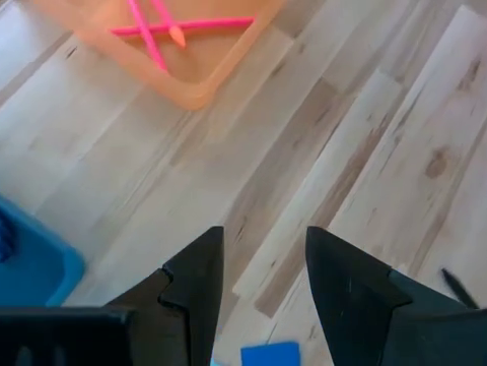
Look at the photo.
The fingertips would draw even with the blue eraser after a forward move of 5 inches.
Aligning the fingers with the blue eraser, as seen in the wrist camera, takes a vertical move of 7 inches down.
